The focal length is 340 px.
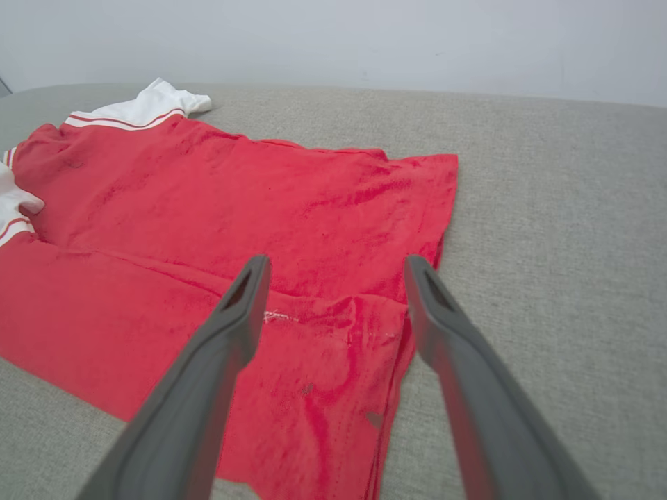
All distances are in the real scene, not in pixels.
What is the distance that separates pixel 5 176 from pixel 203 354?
336 millimetres

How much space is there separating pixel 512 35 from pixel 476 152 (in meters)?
0.273

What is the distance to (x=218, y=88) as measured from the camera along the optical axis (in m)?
0.436

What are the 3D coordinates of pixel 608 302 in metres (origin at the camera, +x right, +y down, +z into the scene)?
(0.151, 0.029, 0.183)

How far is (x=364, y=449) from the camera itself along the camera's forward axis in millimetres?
149

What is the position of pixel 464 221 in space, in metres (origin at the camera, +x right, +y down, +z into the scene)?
(0.087, -0.020, 0.227)

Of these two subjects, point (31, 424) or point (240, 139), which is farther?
point (240, 139)

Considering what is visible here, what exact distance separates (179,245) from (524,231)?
0.233 m

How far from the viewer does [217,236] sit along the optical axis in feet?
0.787

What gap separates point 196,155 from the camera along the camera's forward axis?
1.015 ft

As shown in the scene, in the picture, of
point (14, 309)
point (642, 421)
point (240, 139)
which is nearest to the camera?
point (642, 421)

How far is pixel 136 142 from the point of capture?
1.116 ft

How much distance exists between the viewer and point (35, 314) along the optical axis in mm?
217

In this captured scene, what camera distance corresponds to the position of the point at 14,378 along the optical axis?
7.96 inches

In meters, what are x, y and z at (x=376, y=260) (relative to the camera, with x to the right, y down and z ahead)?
(0.027, 0.006, 0.211)

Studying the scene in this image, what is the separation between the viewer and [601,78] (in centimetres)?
42.4

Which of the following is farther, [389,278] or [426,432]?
[389,278]

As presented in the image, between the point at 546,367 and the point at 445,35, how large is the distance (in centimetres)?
45.2

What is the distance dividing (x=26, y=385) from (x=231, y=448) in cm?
14.4

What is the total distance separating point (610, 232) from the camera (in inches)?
8.29

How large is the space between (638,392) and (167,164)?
36.4 centimetres

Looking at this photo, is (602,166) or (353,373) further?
(602,166)

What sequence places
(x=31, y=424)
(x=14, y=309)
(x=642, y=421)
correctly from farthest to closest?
1. (x=14, y=309)
2. (x=31, y=424)
3. (x=642, y=421)
